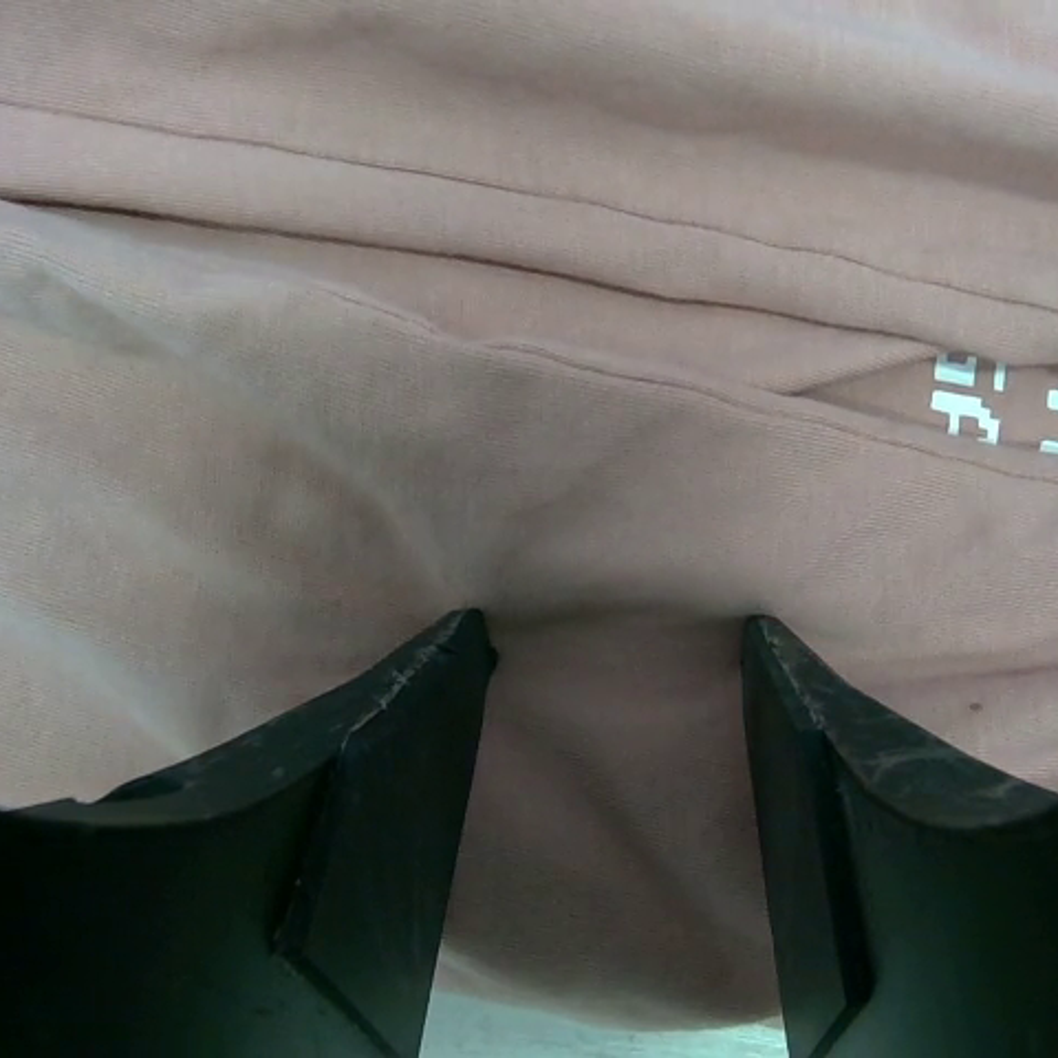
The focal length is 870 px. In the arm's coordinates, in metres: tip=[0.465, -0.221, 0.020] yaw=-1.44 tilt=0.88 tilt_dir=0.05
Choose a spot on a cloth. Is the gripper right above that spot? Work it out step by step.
Cloth: at (920, 331)
Going straight down, the gripper lands at: (610, 632)
Gap right in the picture ≈ 0.053 m
Gap up in the picture ≈ 0.052 m
Picture right, in the arm's axes = (cos(yaw), sin(yaw)) = (cos(-1.44), sin(-1.44)) = (0.130, -0.991)
Picture up, in the arm's axes = (-sin(yaw), cos(yaw)) = (0.991, 0.130)
Move = gap right · picture right + gap up · picture up = 0.053 · (0.130, -0.991) + 0.052 · (0.991, 0.130) = (0.058, -0.046) m
New position = tip + move = (0.465, -0.221) + (0.058, -0.046) = (0.523, -0.267) m
Distance to move = √(0.058² + (-0.046)²) = 0.074 m
Lined up (within 0.02 m)? 0.074 ≥ 0.02, so no
